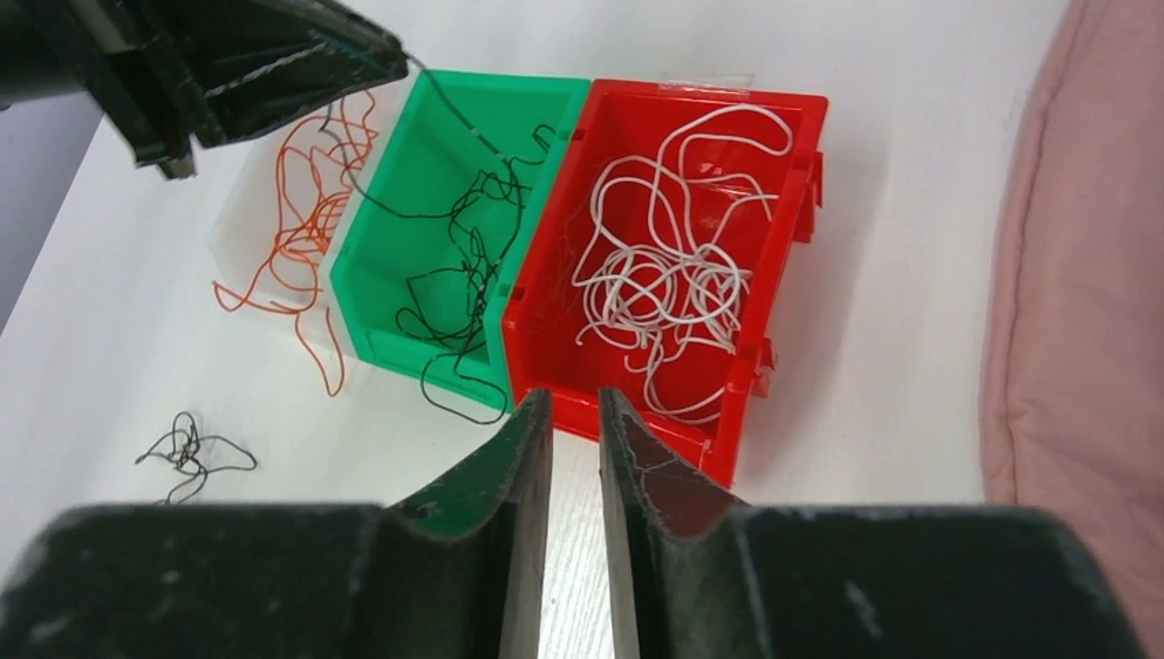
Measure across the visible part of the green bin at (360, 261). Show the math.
Actual size ~ 18.0 cm
Edge pixels: (413, 376), (485, 74)
Size in the image = sqrt((485 - 413)**2 + (376 - 74)**2) = 310 px
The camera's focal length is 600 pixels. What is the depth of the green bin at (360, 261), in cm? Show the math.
Depth = focal length * actual size / size in the image = 600 * 18.0 / 310 = 34.8 cm
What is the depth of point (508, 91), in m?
0.334
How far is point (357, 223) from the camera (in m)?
0.345
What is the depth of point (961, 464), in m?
0.270
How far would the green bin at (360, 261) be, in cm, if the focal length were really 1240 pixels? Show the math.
Depth = focal length * actual size / size in the image = 1240 * 18.0 / 310 = 72.0 cm
